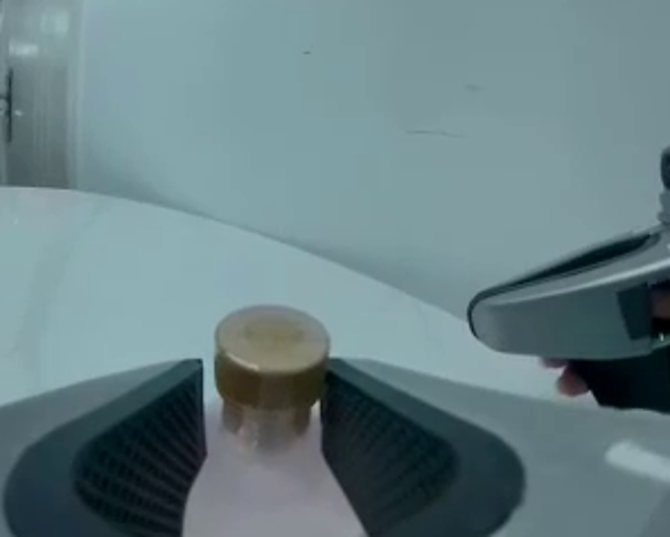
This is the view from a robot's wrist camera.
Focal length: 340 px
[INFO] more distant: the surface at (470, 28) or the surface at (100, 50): the surface at (100, 50)
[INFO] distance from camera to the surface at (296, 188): 415 millimetres
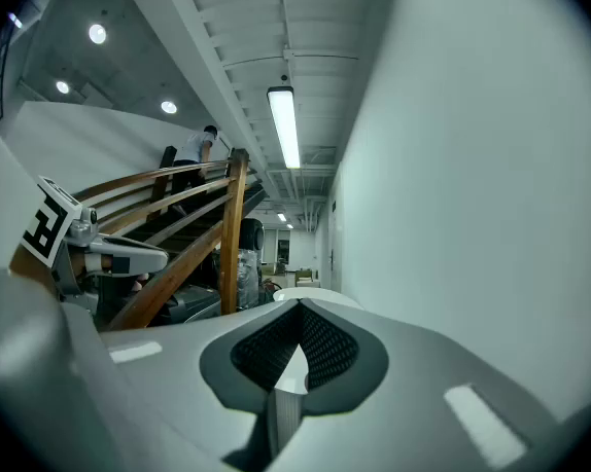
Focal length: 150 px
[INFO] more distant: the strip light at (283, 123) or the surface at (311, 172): the surface at (311, 172)
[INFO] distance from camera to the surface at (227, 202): 1616 millimetres
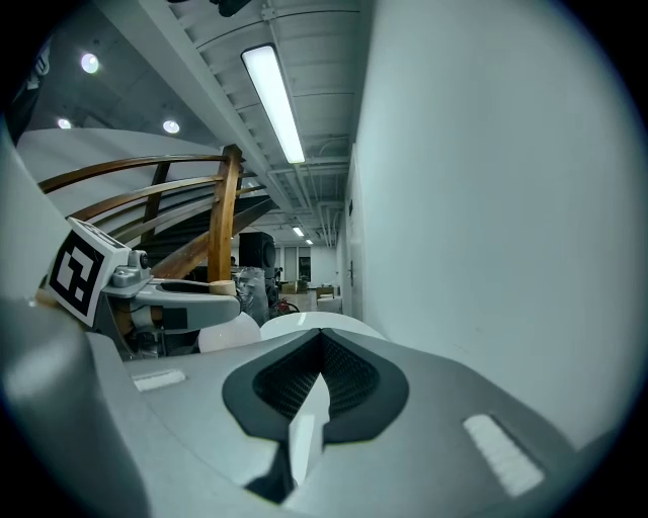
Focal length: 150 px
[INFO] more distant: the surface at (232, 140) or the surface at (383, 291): the surface at (232, 140)
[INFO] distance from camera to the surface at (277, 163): 1844 millimetres
